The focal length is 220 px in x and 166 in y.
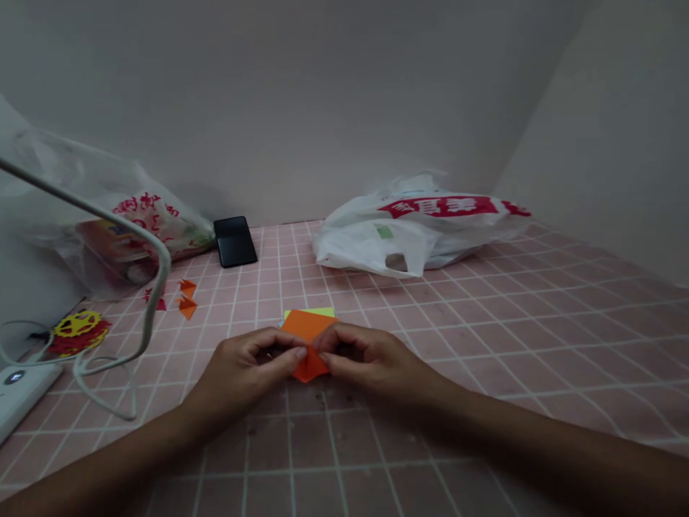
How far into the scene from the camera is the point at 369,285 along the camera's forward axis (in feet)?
1.278

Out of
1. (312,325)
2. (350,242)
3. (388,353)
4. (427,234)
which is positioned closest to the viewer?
(388,353)

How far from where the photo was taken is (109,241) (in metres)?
0.292

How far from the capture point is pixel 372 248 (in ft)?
1.108

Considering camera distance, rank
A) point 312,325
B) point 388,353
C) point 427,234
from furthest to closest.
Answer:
point 427,234 > point 312,325 > point 388,353

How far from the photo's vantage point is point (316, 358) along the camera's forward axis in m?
0.212

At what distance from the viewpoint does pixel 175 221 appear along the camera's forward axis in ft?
1.176

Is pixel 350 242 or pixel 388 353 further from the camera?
pixel 350 242

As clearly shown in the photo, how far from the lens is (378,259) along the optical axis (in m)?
0.330

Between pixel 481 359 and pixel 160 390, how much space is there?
0.380m

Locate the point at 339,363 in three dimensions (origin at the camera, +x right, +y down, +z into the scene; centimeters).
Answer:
(-0.5, 12.5, 20.2)

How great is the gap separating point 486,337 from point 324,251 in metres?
0.241

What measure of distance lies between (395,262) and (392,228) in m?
0.081

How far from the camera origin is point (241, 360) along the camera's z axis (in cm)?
17.3

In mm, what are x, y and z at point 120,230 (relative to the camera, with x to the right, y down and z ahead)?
(-381, -67, 308)

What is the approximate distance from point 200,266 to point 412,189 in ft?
1.718

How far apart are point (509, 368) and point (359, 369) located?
18.8 cm

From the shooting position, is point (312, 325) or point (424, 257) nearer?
point (312, 325)

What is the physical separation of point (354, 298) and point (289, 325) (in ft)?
0.390

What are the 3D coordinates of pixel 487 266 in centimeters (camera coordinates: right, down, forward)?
(22.8, 1.9, 43.9)

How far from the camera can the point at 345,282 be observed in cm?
39.7

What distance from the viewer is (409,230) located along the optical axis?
1.182 feet

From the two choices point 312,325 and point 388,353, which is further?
point 312,325
